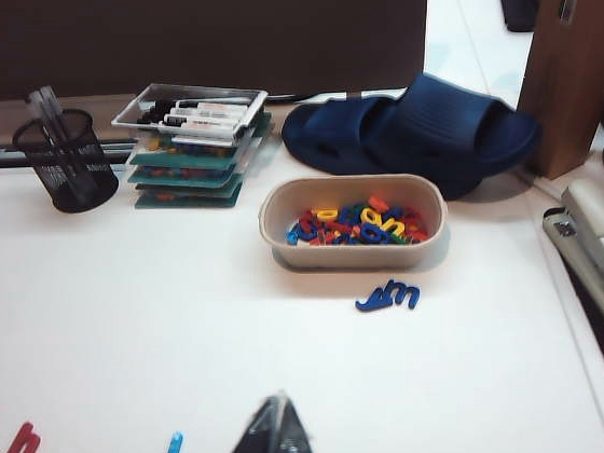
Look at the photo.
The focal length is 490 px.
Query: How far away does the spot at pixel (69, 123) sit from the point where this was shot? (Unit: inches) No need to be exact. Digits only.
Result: 25
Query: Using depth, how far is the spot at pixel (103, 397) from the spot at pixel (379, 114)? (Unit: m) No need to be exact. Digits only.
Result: 0.43
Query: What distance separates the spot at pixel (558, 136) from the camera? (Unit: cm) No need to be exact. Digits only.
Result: 54
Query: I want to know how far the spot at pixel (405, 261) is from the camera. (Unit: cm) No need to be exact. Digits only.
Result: 49
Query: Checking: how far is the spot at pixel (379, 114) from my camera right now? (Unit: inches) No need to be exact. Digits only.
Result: 24
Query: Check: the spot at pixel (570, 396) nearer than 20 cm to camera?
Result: no
